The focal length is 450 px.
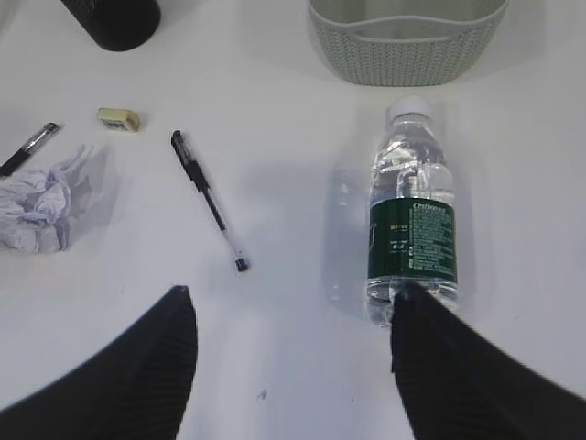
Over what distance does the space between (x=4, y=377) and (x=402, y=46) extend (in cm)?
41.6

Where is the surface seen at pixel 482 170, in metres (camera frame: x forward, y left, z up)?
(0.368, -0.153, 0.027)

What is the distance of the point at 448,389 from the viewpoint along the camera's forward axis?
0.268 feet

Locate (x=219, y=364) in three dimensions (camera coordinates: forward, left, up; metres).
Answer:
(0.348, 0.058, -0.124)

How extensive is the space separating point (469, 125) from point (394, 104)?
73 mm

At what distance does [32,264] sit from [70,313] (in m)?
0.064

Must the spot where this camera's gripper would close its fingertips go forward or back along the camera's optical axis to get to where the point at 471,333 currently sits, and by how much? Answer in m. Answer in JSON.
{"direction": "back", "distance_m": 0.030}

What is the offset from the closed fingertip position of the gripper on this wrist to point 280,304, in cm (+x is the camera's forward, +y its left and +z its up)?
(23.5, 1.0, -5.5)

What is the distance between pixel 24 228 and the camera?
1.213 feet

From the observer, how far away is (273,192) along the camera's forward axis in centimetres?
39.3

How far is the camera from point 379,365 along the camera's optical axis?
32.9 centimetres

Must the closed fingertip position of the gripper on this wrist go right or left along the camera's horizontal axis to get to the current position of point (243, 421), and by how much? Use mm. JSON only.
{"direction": "left", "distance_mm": 36}

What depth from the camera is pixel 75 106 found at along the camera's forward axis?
46.4 cm

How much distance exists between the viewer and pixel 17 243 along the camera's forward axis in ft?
1.264

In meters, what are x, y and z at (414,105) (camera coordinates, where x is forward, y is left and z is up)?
(0.350, -0.093, 0.075)

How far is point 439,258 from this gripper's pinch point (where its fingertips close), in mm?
198

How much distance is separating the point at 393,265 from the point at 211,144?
0.696 ft

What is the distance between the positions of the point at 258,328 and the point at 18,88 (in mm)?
371

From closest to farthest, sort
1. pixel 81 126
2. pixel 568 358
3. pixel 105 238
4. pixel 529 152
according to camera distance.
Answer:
pixel 568 358
pixel 529 152
pixel 105 238
pixel 81 126

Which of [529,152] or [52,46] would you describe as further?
[52,46]

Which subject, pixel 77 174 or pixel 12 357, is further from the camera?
pixel 77 174

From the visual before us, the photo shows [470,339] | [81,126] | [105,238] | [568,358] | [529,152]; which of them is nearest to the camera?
[470,339]

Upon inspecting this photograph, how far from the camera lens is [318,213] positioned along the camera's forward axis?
1.242 feet

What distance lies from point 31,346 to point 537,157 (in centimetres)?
44.4

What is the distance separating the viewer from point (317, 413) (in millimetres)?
324

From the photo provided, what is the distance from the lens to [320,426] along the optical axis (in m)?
0.321

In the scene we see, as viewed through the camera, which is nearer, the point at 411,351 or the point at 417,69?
the point at 411,351
